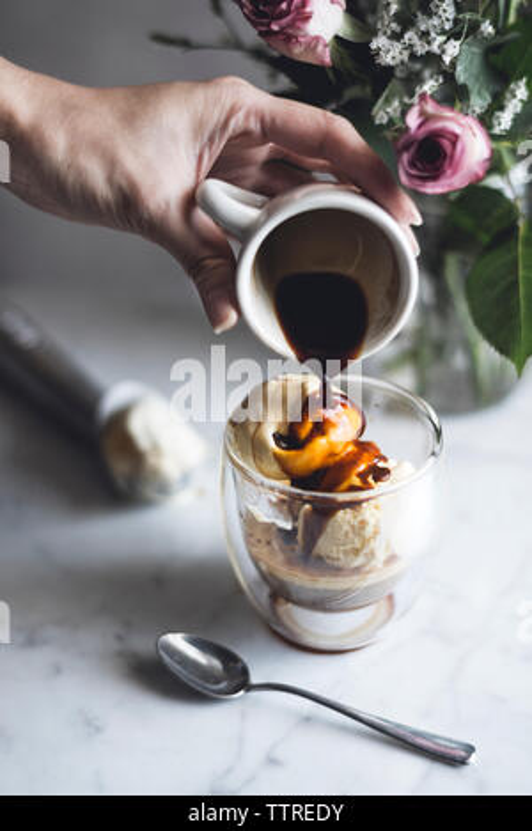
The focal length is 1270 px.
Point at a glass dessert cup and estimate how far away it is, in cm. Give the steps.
Position in the image: (339, 534)
Edge pixels: (272, 626), (424, 403)
Size in the image = √((424 - 272)² + (626 - 403)²) = 270 px
True size ≈ 10.2 cm
Depth = focal length · true size / size in the image = 1270 · 10.2 / 270 = 48.0 cm
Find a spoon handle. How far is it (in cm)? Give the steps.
Position in the image: (387, 727)
Edge pixels: (250, 684), (470, 757)
Size in the image = √((470 - 250)² + (757 - 684)²) = 232 px
True size ≈ 8.2 cm
Depth = focal length · true size / size in the image = 1270 · 8.2 / 232 = 44.9 cm
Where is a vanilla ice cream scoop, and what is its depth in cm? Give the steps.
Position in the image: (148, 445)
Edge pixels: (114, 388), (174, 491)
Size in the image = √((174 - 114)² + (491 - 388)²) = 119 px
True size ≈ 5.4 cm
Depth = focal length · true size / size in the image = 1270 · 5.4 / 119 = 57.6 cm
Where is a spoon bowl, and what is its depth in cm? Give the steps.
Position in the image: (204, 665)
Edge pixels: (158, 640), (247, 688)
Size in the image = √((247 - 158)² + (688 - 640)²) = 101 px
True size ≈ 3.8 cm
Depth = focal length · true size / size in the image = 1270 · 3.8 / 101 = 47.8 cm
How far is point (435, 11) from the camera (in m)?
0.45
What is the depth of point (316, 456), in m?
0.47
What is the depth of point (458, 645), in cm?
49.6
